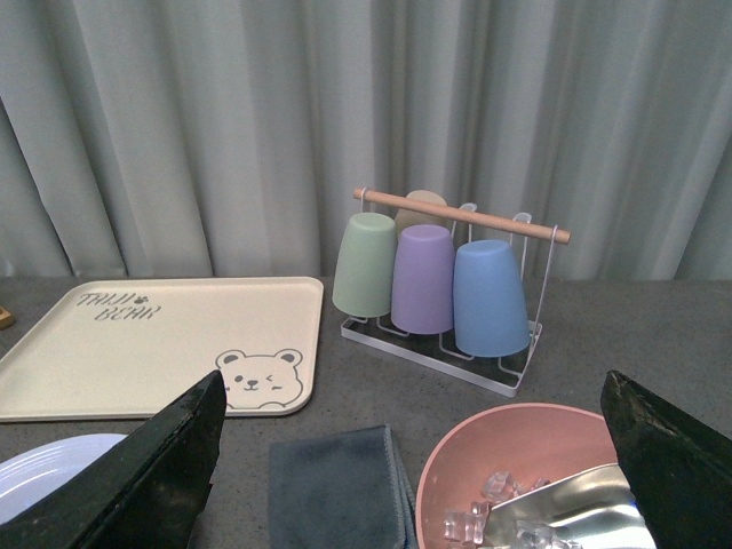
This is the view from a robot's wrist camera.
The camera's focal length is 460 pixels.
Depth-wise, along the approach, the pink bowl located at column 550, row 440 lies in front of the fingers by eighteen centimetres.
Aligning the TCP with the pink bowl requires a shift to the right.
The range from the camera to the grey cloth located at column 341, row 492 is thirty-nine centimetres.
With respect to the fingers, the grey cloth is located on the left.
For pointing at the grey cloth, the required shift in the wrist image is down.
